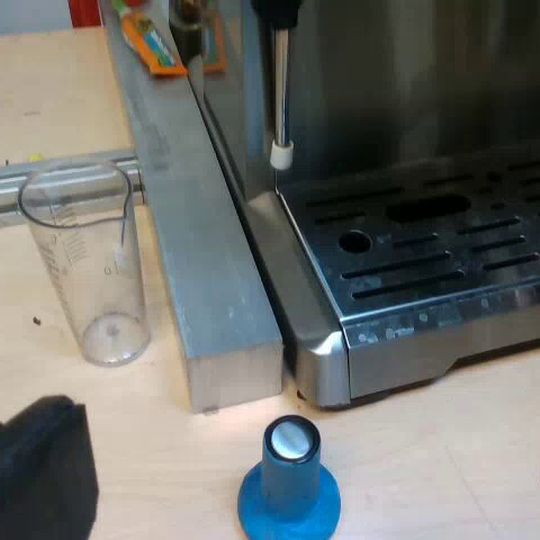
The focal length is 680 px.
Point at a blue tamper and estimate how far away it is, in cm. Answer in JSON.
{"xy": [288, 497], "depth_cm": 30.3}
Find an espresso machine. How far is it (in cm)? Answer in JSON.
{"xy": [435, 162], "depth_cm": 44.8}
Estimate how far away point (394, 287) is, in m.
0.37
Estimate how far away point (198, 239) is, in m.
0.40
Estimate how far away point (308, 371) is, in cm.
35.5
